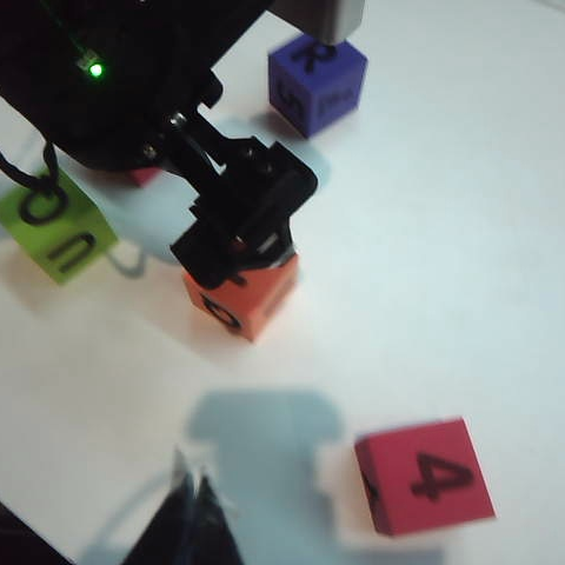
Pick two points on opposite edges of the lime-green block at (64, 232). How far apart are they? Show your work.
Real size ≈ 6.4 cm
Opposite edges: (24, 187), (91, 262)
Size in pixels = √((91 − 24)² + (262 − 187)²) = 101 px
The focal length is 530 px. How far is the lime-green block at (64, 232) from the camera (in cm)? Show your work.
Distance = focal length × real size / size in pixels = 530 × 6.4 / 101 = 33.6 cm
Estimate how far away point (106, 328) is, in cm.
35.9
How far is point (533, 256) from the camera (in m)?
0.364
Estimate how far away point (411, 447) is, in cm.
27.3
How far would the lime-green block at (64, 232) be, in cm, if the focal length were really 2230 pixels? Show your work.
Distance = focal length × real size / size in pixels = 2230 × 6.4 / 101 = 141.3 cm
